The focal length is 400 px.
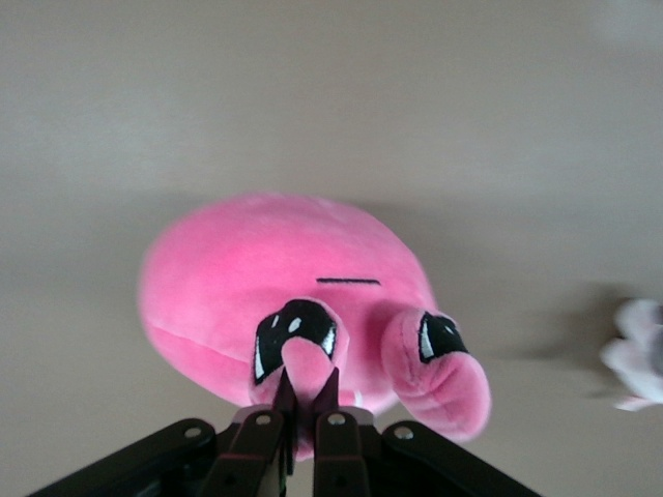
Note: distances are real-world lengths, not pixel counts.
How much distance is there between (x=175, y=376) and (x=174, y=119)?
0.283m

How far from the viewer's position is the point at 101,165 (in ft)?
1.329

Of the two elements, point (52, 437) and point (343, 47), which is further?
point (52, 437)

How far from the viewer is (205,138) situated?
1.348 ft

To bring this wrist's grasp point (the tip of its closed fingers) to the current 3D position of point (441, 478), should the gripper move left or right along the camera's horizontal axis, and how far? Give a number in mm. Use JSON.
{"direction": "right", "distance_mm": 35}

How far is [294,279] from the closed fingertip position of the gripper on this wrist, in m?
0.061

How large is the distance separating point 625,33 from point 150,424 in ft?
2.270

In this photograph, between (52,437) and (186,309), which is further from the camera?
(52,437)

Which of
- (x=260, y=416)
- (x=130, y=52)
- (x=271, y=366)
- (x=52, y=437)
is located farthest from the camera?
(x=52, y=437)

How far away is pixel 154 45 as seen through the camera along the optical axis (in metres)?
0.388

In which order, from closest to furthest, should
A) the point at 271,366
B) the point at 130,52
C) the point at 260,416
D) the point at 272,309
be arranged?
the point at 260,416 < the point at 271,366 < the point at 272,309 < the point at 130,52

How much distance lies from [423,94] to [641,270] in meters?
0.353

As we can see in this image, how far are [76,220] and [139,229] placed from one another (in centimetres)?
6.3

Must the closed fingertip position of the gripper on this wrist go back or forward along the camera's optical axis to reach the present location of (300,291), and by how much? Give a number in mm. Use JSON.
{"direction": "forward", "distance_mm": 30}

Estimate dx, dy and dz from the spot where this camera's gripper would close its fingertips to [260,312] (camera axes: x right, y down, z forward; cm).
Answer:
(-2.5, -3.4, 2.6)

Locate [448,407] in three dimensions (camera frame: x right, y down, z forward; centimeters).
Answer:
(4.8, 6.6, 17.0)

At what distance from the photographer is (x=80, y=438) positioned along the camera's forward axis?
46.2 centimetres

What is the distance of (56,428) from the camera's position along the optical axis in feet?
1.496

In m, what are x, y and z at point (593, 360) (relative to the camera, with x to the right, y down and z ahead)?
(0.334, 0.140, 0.515)

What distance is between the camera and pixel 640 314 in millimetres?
495

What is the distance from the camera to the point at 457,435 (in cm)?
17.3

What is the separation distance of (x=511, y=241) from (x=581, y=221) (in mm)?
90

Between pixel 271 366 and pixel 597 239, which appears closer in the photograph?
pixel 271 366

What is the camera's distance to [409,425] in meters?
0.112

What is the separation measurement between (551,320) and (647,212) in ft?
0.566

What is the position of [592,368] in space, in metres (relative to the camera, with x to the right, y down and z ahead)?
(0.334, 0.150, 0.517)

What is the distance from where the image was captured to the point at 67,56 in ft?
1.255
